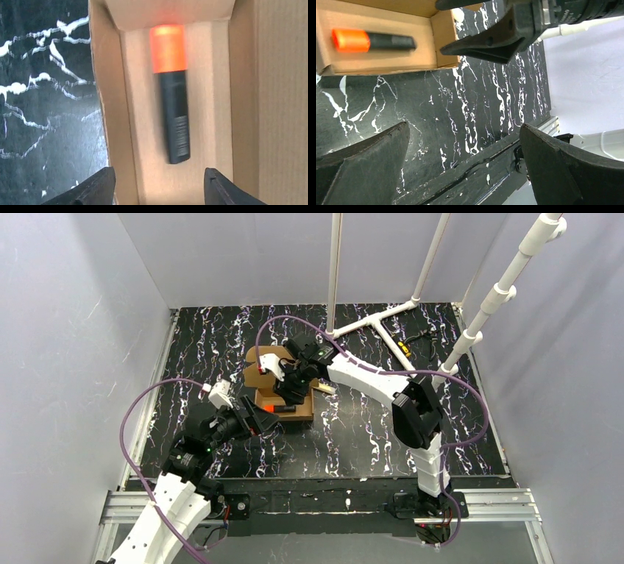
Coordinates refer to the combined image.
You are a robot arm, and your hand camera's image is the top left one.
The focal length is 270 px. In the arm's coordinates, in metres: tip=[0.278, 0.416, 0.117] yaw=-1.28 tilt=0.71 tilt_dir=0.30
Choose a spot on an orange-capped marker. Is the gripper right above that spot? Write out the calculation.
Orange-capped marker: pixel (175, 107)
Going straight down, the gripper lands at: (163, 144)
Gap right in the picture ~ 0.010 m
Gap up in the picture ~ 0.034 m
Picture right, in the arm's axes = (cos(yaw), sin(yaw)) = (cos(-1.28), sin(-1.28)) = (0.287, -0.958)
Picture up, in the arm's axes = (-sin(yaw), cos(yaw)) = (0.958, 0.287)
Move = gap right * picture right + gap up * picture up = 0.010 * (0.287, -0.958) + 0.034 * (0.958, 0.287) = (0.035, 0.000) m
Target = tip + move = (0.278, 0.416) + (0.035, 0.000) = (0.313, 0.416) m
Distance to move = sqrt(0.035**2 + 0.000**2) = 0.035 m
Lined up (within 0.02 m)? 0.035 >= 0.02, so no
